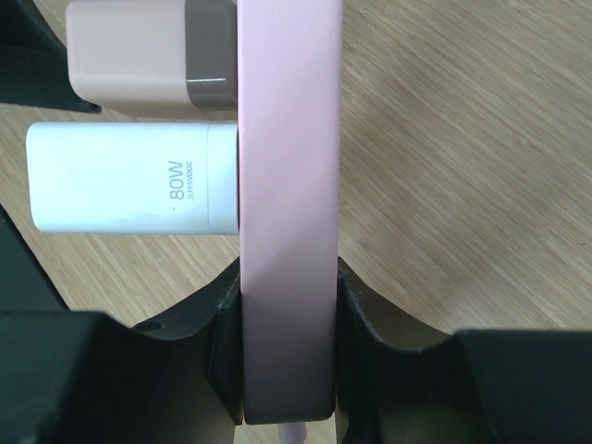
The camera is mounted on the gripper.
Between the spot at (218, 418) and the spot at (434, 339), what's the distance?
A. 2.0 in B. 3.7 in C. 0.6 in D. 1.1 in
A. 2.0 in
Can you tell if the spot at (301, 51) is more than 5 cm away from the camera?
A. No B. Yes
B. Yes
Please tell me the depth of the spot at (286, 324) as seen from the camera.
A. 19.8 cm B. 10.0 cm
B. 10.0 cm
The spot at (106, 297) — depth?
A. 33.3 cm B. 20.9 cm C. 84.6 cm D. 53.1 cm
A. 33.3 cm
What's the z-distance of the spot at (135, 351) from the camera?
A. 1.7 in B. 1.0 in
A. 1.7 in
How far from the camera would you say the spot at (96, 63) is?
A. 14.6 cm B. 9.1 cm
B. 9.1 cm
